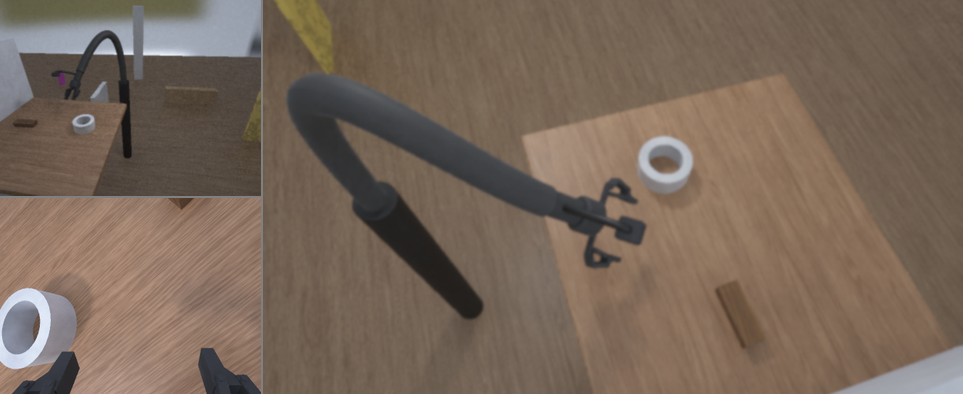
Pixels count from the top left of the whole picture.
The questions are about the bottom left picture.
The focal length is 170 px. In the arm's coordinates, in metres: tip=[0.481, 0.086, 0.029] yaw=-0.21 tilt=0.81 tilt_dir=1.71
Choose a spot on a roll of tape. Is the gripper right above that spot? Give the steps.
Roll of tape: pixel (22, 324)
Where the gripper would land if lowered straight down: (164, 349)
Error right in the image: about -0.236 m
Error up in the image: about 0.039 m
Image right, in the arm's axes = (cos(yaw), sin(yaw)) = (cos(-0.21), sin(-0.21)) = (0.978, -0.208)
Image up, in the arm's axes = (-sin(yaw), cos(yaw)) = (0.208, 0.978)
Move = error right * image right + error up * image up = -0.236 * (0.978, -0.208) + 0.039 * (0.208, 0.978) = (-0.223, 0.087) m
Goal = tip + move = (0.481, 0.086) + (-0.223, 0.087) = (0.258, 0.173) m
Length of the move = sqrt((-0.223)^2 + 0.087^2) = 0.239 m
Lined up (within 0.02 m)? 0.239 >= 0.02, so no
